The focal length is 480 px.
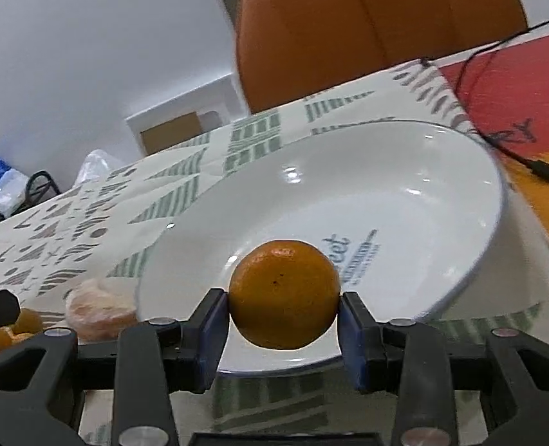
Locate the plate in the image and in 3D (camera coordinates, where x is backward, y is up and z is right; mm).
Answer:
(434,173), at (-268, 28, 93)

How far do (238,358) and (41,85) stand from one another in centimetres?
189.2

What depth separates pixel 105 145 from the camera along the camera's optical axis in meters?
1.867

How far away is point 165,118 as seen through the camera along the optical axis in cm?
176.1

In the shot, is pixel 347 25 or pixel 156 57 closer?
pixel 347 25

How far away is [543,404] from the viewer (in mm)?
61

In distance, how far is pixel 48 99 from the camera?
1768 millimetres

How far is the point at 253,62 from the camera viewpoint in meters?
0.693

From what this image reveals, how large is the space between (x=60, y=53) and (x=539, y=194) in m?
1.844

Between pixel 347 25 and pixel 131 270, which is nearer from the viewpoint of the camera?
pixel 131 270

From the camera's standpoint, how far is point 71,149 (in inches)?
73.92

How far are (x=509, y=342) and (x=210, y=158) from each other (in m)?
0.428

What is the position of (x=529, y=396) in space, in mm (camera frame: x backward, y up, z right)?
(-65, -28, 40)

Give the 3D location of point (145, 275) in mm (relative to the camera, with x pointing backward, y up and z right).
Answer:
(-273, -31, -75)

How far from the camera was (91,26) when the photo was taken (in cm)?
161.2

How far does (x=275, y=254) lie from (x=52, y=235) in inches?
17.45

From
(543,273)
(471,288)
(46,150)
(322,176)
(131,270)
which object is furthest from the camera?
(46,150)

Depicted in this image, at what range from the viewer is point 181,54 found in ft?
5.474
